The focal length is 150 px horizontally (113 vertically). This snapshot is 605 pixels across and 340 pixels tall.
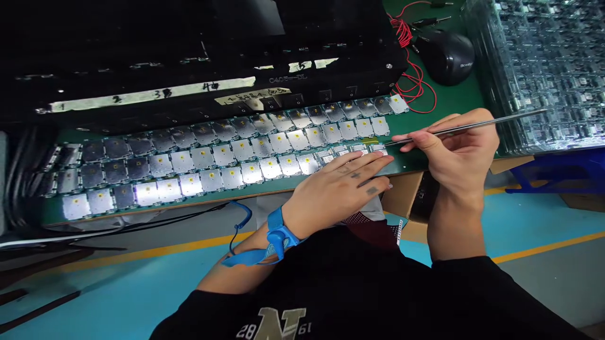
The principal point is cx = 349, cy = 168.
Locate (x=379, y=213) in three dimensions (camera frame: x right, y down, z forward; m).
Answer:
(0.080, 0.160, 0.398)

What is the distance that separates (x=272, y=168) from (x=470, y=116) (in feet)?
0.710

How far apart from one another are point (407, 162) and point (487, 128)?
0.109 m

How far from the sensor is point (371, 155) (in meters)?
0.185

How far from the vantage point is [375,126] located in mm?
202

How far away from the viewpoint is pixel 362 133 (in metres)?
0.199

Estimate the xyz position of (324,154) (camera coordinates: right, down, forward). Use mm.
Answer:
(-32, -25, 191)

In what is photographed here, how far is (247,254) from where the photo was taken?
16.4 centimetres

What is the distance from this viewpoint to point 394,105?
20.8 centimetres

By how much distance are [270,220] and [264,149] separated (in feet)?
0.368

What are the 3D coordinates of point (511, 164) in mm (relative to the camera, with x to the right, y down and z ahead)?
(729, -28, 661)

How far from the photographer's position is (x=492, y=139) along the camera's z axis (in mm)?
135

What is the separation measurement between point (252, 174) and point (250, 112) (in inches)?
3.97

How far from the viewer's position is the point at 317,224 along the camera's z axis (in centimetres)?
15.5

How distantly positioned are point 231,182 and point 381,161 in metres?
0.182

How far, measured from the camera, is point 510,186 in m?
1.082

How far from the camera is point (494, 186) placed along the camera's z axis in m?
1.062
